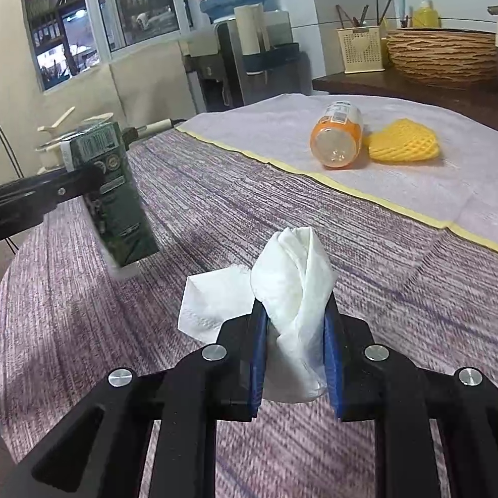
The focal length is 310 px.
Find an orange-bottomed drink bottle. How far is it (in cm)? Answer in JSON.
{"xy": [337, 134], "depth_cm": 33.6}
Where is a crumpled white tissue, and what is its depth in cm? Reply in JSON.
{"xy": [293, 293], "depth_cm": 10.6}
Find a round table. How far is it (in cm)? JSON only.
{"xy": [469, 293], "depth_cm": 19.1}
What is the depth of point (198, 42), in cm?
98.1
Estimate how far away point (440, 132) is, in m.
0.407
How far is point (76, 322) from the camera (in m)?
0.225
